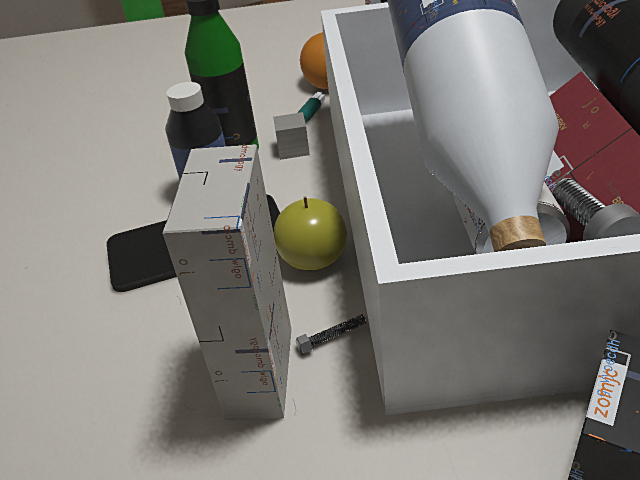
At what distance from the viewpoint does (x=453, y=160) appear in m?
0.397

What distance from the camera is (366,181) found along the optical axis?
0.414 m

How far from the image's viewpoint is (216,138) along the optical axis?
1.897 ft

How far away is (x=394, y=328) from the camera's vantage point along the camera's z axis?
0.365 m

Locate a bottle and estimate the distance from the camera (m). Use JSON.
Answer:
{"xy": [220, 71], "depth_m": 0.605}

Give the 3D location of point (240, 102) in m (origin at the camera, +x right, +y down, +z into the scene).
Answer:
(-0.079, -0.136, 0.634)

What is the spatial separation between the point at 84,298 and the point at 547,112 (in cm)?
38.5

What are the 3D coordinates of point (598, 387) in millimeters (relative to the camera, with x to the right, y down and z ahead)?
(150, 79, 345)

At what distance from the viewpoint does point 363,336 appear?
0.472 meters

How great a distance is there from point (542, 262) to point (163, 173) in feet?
1.440

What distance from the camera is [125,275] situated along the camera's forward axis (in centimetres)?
53.8

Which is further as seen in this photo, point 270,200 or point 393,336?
point 270,200

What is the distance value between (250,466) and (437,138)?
236 millimetres

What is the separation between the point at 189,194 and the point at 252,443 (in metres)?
0.171

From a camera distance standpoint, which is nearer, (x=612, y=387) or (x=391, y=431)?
(x=612, y=387)

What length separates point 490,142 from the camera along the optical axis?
38.3 centimetres

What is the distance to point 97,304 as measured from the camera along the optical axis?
526 millimetres

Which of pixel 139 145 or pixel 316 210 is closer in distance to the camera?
pixel 316 210
